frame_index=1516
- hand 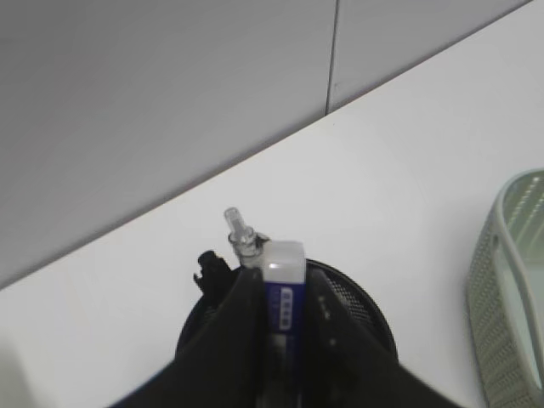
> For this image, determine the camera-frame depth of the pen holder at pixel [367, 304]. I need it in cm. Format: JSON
{"value_cm": 18}
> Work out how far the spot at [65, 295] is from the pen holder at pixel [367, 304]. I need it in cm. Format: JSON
{"value_cm": 21}
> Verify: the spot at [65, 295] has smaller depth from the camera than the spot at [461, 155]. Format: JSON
{"value": true}
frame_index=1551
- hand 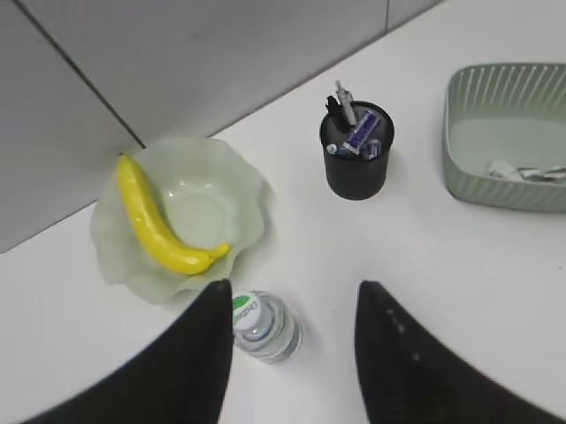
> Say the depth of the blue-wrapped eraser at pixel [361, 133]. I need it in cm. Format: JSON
{"value_cm": 51}
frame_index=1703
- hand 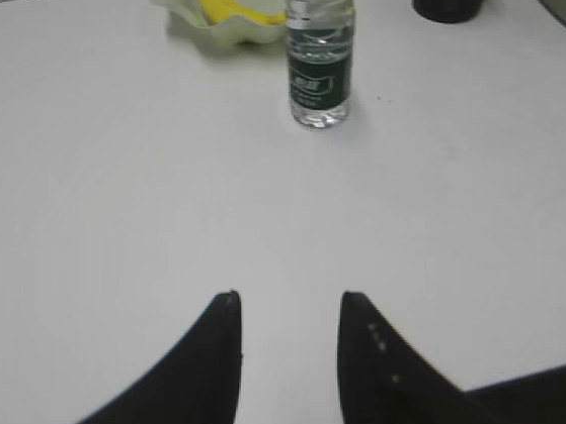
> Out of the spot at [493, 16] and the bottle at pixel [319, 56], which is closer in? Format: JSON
{"value": "bottle at pixel [319, 56]"}
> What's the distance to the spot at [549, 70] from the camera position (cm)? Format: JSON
{"value_cm": 50}
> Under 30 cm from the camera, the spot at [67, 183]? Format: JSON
{"value": false}
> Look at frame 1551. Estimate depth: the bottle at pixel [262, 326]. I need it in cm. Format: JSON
{"value_cm": 37}
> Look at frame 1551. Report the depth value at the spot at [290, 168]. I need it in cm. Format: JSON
{"value_cm": 60}
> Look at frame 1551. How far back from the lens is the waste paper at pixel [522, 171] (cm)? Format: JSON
{"value_cm": 55}
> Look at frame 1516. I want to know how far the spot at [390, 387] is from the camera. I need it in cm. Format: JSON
{"value_cm": 7}
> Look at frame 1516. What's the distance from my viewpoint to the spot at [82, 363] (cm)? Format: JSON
{"value_cm": 26}
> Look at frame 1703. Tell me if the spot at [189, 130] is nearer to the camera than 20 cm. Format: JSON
{"value": false}
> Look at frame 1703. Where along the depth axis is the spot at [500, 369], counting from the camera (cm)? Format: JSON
{"value_cm": 34}
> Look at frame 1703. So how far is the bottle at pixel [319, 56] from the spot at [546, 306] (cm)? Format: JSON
{"value_cm": 25}
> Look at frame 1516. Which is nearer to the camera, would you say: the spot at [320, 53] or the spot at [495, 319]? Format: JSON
{"value": "spot at [495, 319]"}
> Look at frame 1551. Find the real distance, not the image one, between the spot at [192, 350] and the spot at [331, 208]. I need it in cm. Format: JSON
{"value_cm": 49}
